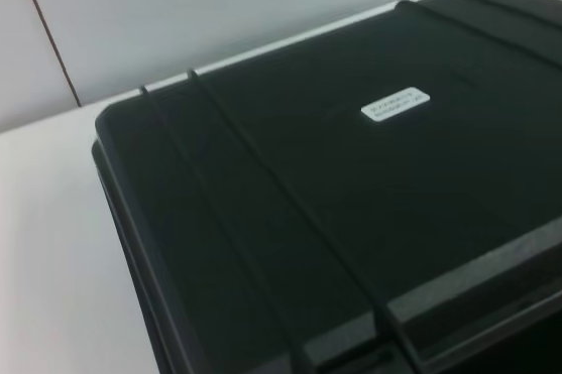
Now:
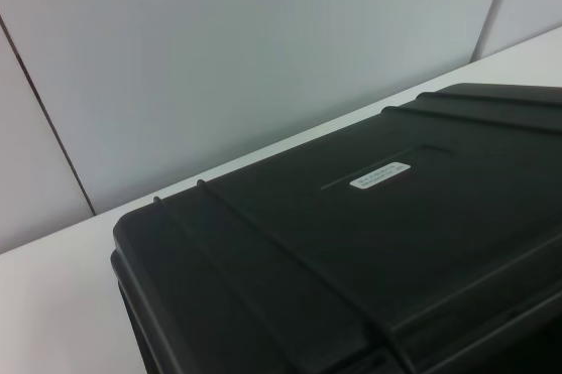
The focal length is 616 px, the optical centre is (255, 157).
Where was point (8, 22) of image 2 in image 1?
out of view
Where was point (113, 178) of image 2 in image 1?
[100, 67]
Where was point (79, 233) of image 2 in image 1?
[63, 124]
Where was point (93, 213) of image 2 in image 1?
[78, 103]
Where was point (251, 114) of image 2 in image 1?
[252, 5]
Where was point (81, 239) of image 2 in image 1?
[65, 130]
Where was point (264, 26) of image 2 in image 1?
out of view
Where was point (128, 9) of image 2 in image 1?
out of view
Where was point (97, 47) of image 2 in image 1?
out of view
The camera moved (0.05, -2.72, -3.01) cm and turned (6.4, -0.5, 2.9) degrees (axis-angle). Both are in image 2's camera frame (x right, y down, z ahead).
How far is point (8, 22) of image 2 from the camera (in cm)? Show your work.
Match in image 1: out of view, so can't triangulate
Depth by eye ≈ 36.7 cm
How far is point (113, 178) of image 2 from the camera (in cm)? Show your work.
Match in image 1: (100, 67)
Lens distortion: small
Corrected for the turn = (100, 67) rotated by (-6.4, 0.5, -2.9) degrees = (105, 144)
Parallax in y = 144 - 178 = -34 px
Pixels from centre = 144 - 157 = -13 px
Depth = (focal length × move down - pixels from centre × move ahead) / parallax = (616 × (-2.72) - (-13) × (-3.01)) / (-34) = (-1675.52 - 39.13) / (-34) = -1714.65 / (-34) = 50.4 cm
